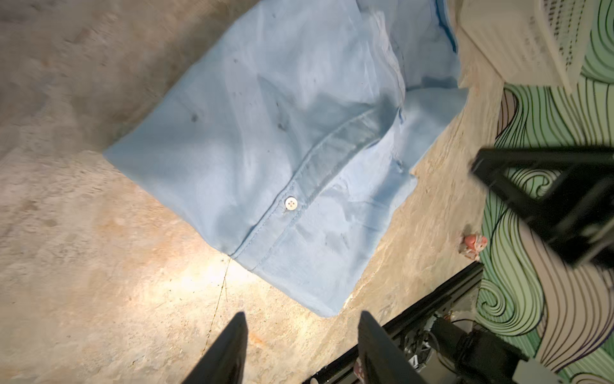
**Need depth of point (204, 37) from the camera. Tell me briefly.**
The picture puts point (204, 37) at a depth of 166 mm.

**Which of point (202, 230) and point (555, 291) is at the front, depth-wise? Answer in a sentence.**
Of point (202, 230) and point (555, 291), the one in front from the camera's view is point (202, 230).

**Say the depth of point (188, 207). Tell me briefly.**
Measured from the camera, point (188, 207) is 159 mm away.

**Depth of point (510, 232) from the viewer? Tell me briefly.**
The distance between the lens and point (510, 232) is 589 mm.

